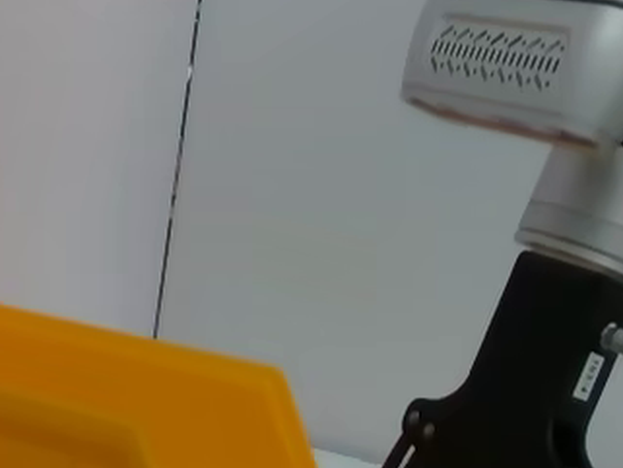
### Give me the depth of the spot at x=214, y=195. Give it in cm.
89.4 centimeters

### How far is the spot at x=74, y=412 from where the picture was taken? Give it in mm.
415 millimeters

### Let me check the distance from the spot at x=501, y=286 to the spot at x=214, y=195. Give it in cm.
22.4 centimeters

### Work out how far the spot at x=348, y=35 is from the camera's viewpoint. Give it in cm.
85.6 centimeters

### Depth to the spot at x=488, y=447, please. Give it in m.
0.443 meters

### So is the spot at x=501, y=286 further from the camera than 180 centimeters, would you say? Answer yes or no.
No

